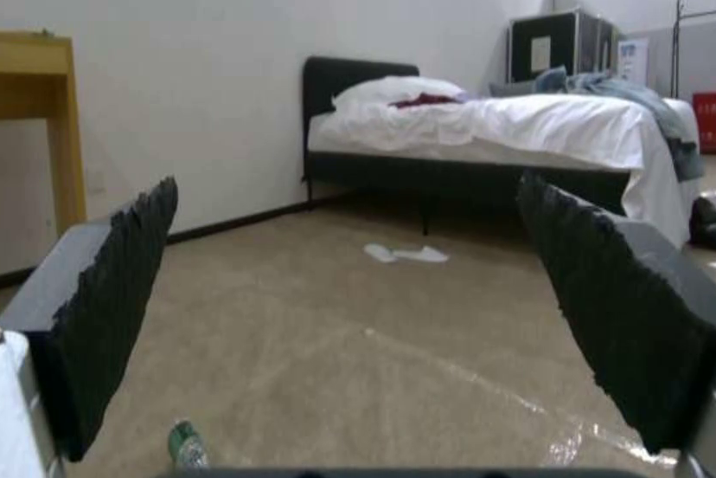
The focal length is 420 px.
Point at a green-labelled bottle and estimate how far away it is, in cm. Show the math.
Location: (185, 445)
Edge pixels: (169, 451), (203, 441)
Size in pixels = sqrt((203 - 169)**2 + (451 - 441)**2) = 35 px
Physical size ~ 6.9 cm
Distance = focal length * physical size / size in pixels = 420 * 6.9 / 35 = 82.8 cm
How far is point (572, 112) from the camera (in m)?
1.79
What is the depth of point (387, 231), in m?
2.48
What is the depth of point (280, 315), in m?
1.53
